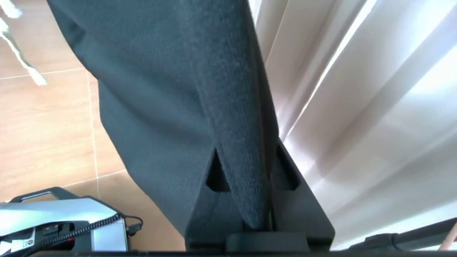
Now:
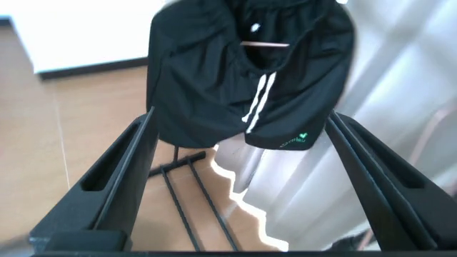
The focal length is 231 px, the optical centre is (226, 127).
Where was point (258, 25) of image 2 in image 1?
out of view
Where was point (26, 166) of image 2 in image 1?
[57, 124]
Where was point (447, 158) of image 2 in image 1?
out of view
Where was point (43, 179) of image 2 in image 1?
[72, 138]
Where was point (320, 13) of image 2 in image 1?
out of view
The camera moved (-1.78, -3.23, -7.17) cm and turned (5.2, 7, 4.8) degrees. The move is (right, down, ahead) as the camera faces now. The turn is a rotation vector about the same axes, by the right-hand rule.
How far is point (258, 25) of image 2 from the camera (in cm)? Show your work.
Match in image 1: out of view, so can't triangulate
Depth ≈ 47.5 cm
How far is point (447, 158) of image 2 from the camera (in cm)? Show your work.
Match in image 1: out of view, so can't triangulate
Depth ≈ 44.0 cm
